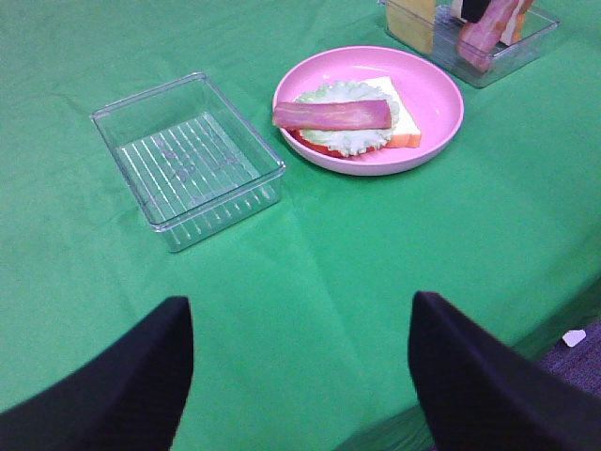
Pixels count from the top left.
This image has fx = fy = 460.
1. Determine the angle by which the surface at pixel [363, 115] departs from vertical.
76 degrees.
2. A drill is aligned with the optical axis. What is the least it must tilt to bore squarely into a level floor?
38 degrees.
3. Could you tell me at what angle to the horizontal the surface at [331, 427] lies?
0 degrees.
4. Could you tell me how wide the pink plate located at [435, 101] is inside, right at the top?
199 mm.
